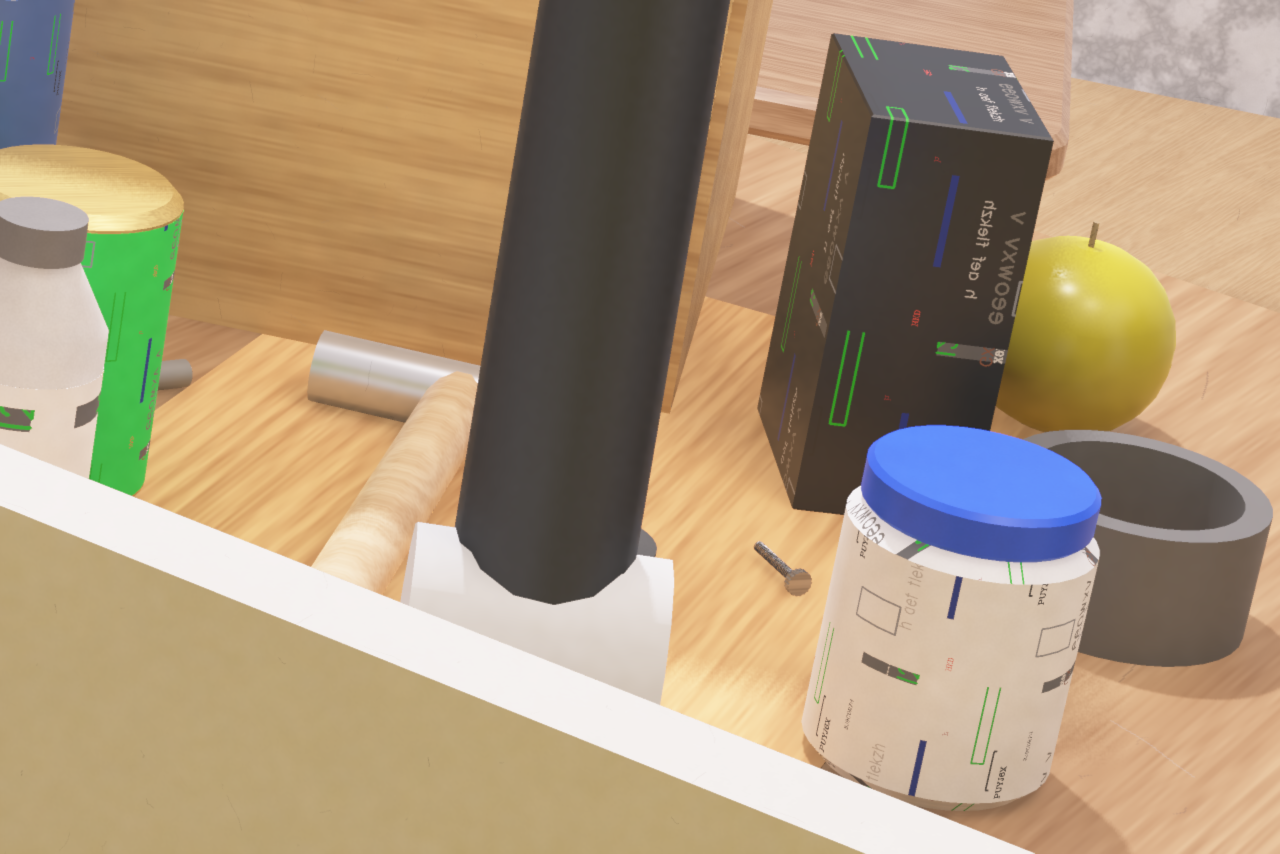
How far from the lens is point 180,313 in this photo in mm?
1699

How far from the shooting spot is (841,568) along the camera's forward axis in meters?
1.416

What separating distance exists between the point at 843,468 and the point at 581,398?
0.601 metres

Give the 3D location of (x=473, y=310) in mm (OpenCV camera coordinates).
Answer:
(-63, -44, 1685)

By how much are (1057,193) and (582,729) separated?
3407 millimetres

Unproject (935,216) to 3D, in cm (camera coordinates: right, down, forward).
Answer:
(10.5, -7.5, 158.8)

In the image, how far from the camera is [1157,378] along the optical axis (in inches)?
67.78

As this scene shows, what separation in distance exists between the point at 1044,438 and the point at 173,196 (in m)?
0.331

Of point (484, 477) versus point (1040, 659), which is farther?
point (1040, 659)

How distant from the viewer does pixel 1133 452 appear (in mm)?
1616

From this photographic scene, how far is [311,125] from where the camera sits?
1.666 meters

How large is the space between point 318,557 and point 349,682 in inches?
30.67

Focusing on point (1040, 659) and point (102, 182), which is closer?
point (1040, 659)

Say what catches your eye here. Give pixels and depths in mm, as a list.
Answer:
- box (900, 258): 1593 mm

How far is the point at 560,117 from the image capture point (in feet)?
3.351

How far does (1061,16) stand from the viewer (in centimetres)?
288.9

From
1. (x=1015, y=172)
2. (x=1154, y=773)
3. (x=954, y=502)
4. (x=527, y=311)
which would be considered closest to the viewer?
(x=527, y=311)

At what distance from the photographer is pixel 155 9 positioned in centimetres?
165.7
